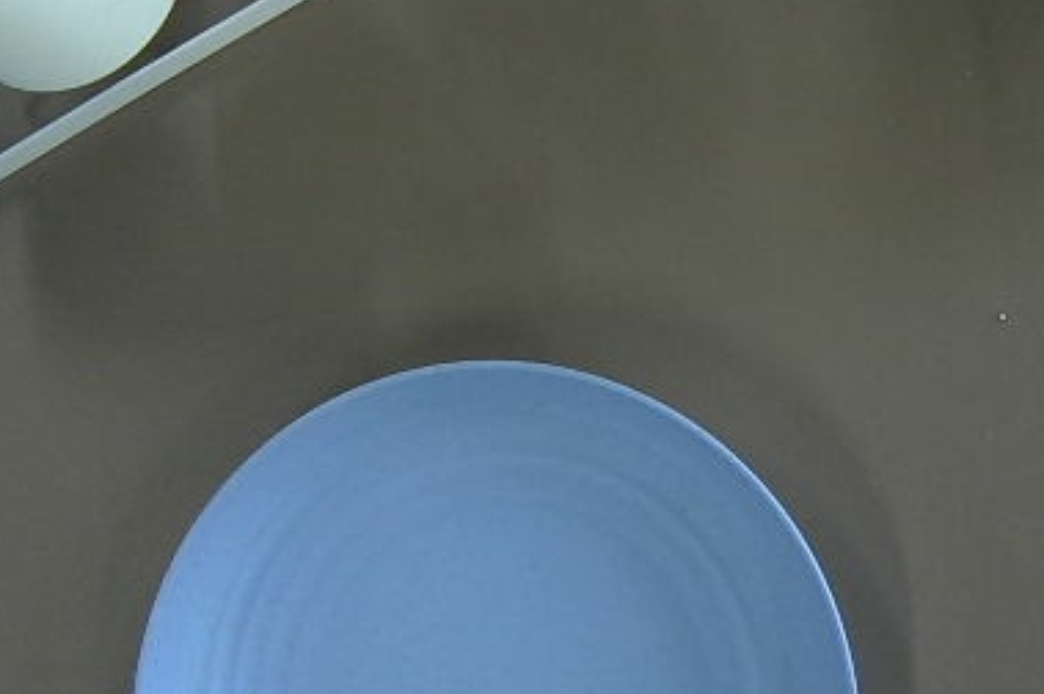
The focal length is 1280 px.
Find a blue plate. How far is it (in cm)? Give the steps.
Position in the image: (497, 670)
Endpoints: (141, 658), (849, 658)
Span in pixels = 849 − 141 = 708 px
Actual span ≈ 22.0 cm
Depth = focal length × actual span / span in pixels = 1280 × 22.0 / 708 = 39.8 cm
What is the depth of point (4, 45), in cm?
33.0
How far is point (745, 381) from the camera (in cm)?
42.0
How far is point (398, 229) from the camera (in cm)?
43.1
